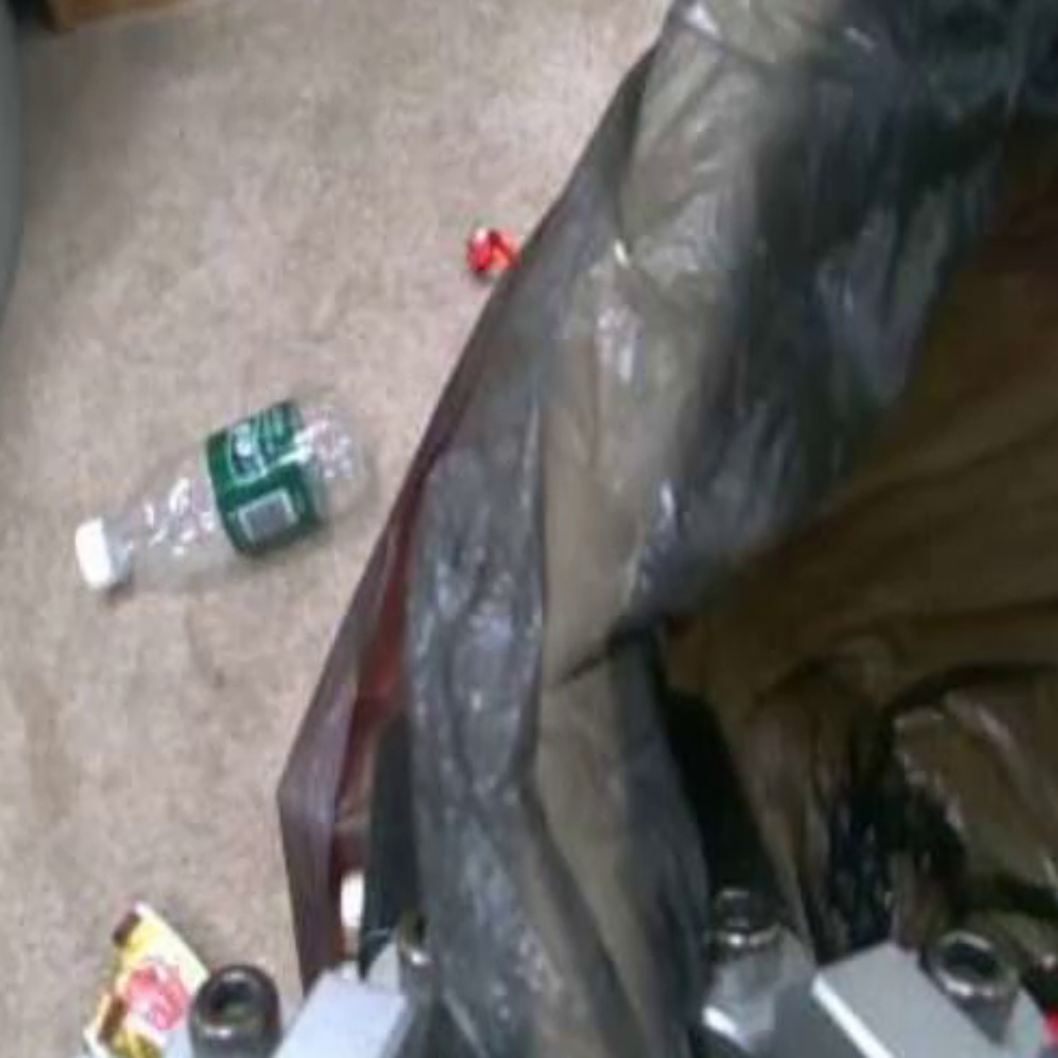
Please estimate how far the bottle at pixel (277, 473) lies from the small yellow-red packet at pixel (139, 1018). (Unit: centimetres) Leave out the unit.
26.0

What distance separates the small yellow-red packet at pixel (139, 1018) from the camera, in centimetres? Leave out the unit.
54.7

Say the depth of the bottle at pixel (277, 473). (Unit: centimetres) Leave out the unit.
67.1

